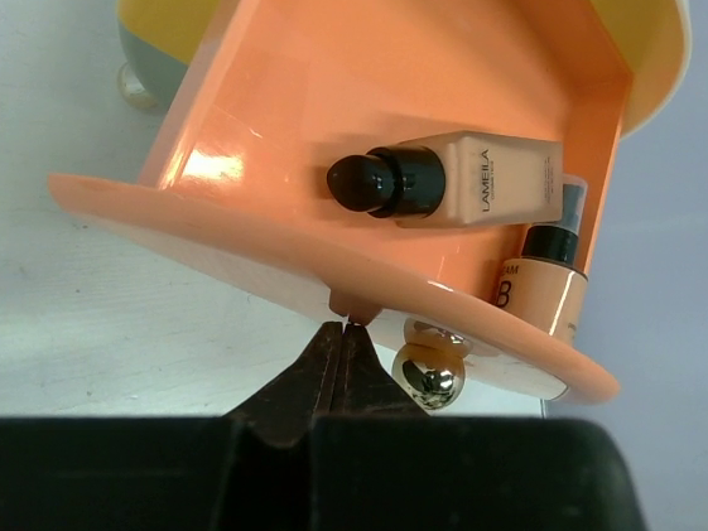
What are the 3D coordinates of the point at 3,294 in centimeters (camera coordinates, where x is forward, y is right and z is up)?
(24.2, -17.2, -1.4)

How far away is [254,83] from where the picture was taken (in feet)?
0.49

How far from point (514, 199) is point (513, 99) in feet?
0.22

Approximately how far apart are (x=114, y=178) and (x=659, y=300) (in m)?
0.54

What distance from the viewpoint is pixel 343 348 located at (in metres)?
0.12

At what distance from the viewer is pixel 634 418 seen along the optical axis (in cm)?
55.6

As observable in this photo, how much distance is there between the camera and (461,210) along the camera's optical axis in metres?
0.17

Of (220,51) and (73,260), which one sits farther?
(73,260)

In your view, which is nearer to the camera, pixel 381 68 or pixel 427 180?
pixel 427 180

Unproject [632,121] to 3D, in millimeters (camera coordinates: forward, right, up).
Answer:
(244, 139, 72)

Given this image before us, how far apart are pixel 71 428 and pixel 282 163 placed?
13.0cm

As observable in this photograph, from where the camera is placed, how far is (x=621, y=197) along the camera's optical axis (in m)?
0.56

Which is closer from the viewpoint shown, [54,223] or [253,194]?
[253,194]

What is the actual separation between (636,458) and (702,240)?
10.13 inches

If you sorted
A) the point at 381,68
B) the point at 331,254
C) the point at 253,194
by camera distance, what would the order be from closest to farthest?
the point at 331,254, the point at 253,194, the point at 381,68

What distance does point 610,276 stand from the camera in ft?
1.87

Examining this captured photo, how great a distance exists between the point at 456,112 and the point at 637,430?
51.7 centimetres

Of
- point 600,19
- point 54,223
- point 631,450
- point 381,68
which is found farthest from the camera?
point 631,450

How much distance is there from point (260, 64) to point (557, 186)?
12.6 cm

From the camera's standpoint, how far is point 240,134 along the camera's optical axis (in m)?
0.15

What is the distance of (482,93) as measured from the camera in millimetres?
212

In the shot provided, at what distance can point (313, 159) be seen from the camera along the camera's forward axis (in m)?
0.16

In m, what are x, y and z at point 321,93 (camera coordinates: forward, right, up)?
(0.164, -0.011, 0.056)
